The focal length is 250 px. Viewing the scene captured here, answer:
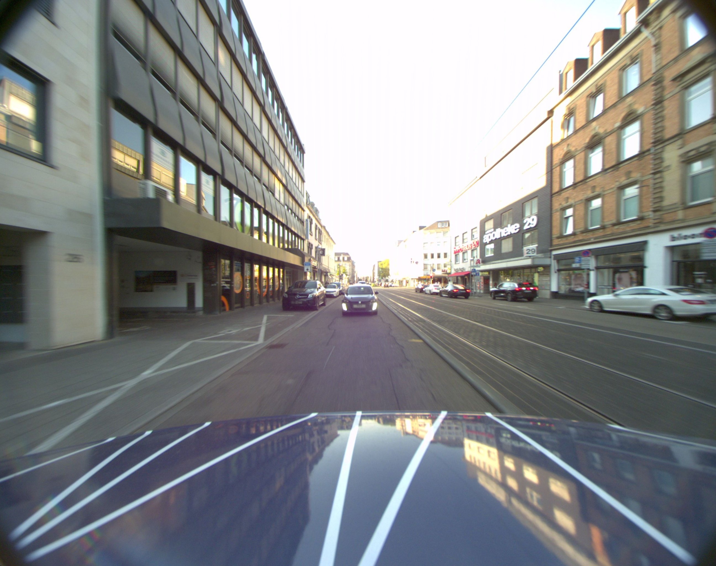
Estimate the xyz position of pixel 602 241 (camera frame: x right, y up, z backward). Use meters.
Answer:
(16.35, 2.96, -16.90)

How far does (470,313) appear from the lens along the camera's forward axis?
12.4 metres

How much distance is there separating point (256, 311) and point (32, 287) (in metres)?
8.99

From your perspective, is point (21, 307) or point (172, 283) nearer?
point (21, 307)

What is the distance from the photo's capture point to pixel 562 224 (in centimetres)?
2060

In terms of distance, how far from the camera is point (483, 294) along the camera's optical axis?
3177 centimetres

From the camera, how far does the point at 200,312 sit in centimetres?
1175

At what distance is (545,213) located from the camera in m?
22.3

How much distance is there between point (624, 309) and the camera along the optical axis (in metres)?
11.7

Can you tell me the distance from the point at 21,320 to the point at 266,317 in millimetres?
7283

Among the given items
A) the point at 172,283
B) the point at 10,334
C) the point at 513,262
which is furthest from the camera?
the point at 513,262

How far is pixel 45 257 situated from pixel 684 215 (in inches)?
959

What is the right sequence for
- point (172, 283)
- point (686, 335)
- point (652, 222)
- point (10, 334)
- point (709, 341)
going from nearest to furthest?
point (10, 334) → point (709, 341) → point (686, 335) → point (172, 283) → point (652, 222)

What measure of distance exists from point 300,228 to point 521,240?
23134 millimetres

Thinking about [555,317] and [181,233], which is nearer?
[181,233]

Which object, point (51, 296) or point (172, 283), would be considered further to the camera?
point (172, 283)

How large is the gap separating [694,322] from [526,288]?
30.9 feet

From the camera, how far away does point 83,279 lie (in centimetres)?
612

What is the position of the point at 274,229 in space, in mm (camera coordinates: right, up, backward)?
(-6574, 4347, -19515)

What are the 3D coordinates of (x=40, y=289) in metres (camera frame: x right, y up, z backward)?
(-6.89, -0.08, -5.43)

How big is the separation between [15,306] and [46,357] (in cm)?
181

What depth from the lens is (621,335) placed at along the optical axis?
24.1 feet

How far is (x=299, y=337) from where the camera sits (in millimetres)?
7960
